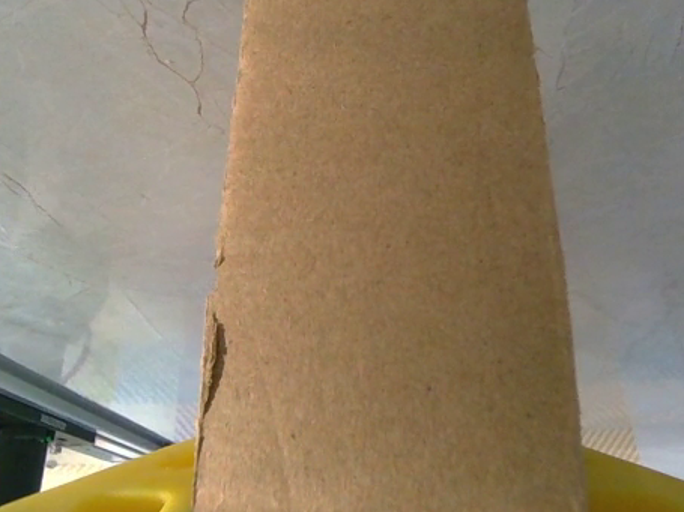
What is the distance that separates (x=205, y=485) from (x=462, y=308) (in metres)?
0.034

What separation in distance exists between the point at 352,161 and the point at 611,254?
19.6 centimetres

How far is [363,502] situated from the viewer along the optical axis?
6.1 centimetres

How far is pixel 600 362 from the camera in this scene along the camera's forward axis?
400 mm

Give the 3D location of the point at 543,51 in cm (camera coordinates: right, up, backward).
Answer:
(4.6, 4.7, -13.1)

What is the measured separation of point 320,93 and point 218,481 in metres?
0.049

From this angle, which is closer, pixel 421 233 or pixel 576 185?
pixel 421 233

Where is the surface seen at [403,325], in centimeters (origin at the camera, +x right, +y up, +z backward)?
(0.7, -0.8, -6.6)

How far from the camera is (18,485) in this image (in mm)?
452

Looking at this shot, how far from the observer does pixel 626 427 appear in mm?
700

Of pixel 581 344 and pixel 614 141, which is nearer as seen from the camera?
pixel 614 141

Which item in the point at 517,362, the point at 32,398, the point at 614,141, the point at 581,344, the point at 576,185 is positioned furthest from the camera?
the point at 32,398

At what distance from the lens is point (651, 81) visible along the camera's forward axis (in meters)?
0.141

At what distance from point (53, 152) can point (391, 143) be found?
0.123m

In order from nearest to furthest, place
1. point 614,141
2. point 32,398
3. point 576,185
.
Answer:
point 614,141 → point 576,185 → point 32,398

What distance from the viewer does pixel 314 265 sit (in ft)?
0.231

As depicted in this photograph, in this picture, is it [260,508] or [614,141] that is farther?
[614,141]

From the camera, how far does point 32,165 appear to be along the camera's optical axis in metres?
0.166

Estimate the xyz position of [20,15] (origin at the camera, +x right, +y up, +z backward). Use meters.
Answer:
(-0.064, 0.048, -0.118)

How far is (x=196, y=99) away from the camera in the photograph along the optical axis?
14.3 centimetres

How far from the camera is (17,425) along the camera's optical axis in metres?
0.458

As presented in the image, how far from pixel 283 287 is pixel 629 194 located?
0.161 metres

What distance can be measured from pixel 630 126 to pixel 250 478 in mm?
142
